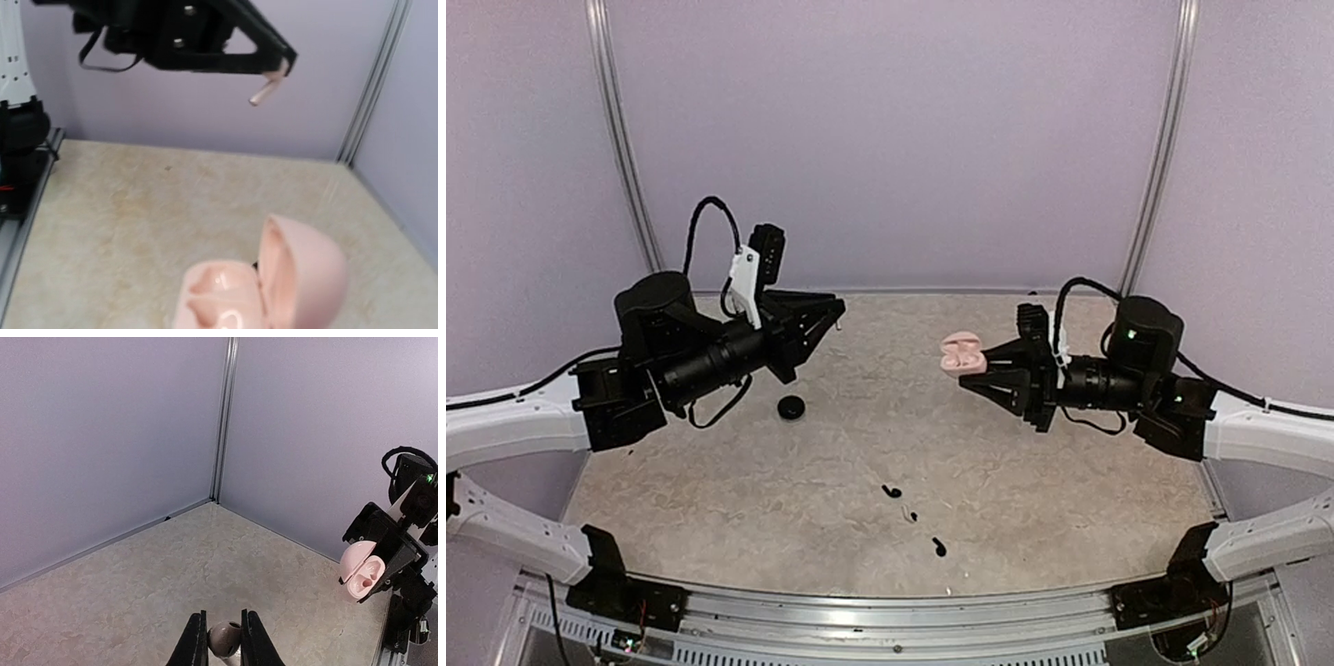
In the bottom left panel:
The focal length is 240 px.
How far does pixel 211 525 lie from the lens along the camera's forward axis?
780 mm

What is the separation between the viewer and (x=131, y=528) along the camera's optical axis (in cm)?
73.2

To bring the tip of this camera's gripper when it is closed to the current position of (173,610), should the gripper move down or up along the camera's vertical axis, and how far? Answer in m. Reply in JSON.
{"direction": "down", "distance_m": 0.177}

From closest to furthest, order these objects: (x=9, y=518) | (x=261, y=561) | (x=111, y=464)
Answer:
(x=9, y=518), (x=111, y=464), (x=261, y=561)

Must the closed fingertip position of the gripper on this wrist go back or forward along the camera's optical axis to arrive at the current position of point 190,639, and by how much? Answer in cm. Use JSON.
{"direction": "back", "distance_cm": 2.3}

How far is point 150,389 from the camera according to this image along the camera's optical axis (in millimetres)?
592

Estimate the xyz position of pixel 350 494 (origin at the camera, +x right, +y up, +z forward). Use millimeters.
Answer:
(394, 23, 657)

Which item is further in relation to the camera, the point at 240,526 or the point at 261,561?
the point at 240,526

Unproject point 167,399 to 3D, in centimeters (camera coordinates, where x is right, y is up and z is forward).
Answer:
(-15.0, 29.7, 65.1)

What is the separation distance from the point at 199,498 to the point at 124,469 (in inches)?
14.78

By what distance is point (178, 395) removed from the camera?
0.677m

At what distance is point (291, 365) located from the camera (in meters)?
0.649

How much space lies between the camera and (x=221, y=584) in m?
0.557

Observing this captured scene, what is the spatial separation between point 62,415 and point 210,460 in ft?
1.880

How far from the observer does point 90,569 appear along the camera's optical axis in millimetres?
530

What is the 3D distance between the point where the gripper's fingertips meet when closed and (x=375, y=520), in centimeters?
20.6

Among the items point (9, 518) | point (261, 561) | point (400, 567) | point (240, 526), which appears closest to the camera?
point (400, 567)

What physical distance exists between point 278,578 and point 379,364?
647 millimetres

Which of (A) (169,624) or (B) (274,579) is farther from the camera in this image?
(B) (274,579)

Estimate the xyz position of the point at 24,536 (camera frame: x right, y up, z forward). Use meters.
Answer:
(-0.475, -0.085, 0.449)

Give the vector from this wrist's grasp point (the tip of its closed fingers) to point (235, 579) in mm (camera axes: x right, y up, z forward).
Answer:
(38, -141, 479)

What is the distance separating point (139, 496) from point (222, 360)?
0.542 m

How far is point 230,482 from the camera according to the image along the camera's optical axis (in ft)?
3.101

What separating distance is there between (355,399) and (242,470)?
1.551 feet

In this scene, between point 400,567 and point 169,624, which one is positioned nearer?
point 400,567

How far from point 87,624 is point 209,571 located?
0.320 m

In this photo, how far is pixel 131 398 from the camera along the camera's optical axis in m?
0.560
